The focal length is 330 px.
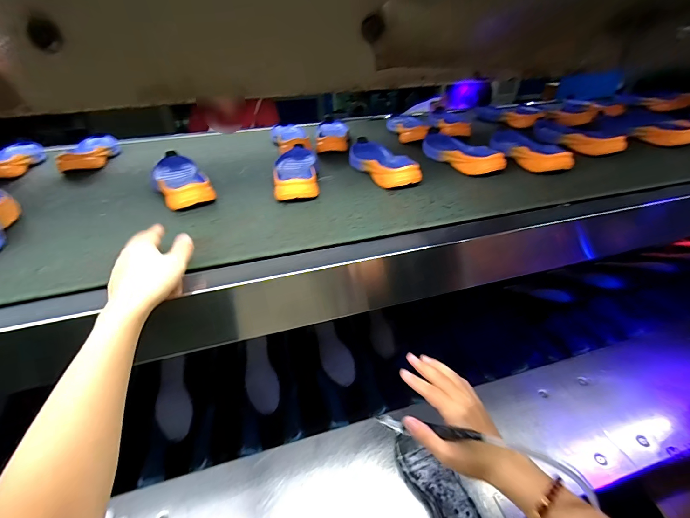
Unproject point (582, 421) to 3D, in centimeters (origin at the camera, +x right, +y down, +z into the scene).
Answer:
(48.5, 33.2, 67.6)

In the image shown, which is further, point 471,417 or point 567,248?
point 567,248

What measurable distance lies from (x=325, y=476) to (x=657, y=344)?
0.917 metres

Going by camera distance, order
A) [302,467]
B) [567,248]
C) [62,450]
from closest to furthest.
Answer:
[62,450]
[302,467]
[567,248]

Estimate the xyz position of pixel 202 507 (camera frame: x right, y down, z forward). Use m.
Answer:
(-0.235, 0.410, 0.552)

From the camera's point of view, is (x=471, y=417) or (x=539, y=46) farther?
(x=471, y=417)

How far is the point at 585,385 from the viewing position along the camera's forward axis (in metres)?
0.745

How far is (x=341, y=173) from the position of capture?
713 millimetres

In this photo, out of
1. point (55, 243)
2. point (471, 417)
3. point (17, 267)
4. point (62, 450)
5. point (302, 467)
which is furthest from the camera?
point (302, 467)

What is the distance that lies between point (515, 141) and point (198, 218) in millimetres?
718

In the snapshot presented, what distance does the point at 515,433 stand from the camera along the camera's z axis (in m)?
0.657

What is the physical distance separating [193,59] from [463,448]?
0.407m

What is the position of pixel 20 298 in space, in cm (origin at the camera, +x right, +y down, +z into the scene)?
(-38.1, 4.6, 39.2)

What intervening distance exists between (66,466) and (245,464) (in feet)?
1.427

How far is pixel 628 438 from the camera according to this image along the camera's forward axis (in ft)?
2.152

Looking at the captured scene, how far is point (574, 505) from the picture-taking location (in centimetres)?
30.8

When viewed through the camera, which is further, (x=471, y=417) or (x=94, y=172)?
(x=94, y=172)

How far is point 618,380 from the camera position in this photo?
30.01 inches

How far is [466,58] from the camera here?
227mm

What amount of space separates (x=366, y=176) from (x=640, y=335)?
34.78 inches

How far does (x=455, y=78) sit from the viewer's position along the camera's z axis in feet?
0.749

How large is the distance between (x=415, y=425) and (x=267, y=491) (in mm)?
373

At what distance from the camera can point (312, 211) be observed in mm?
558
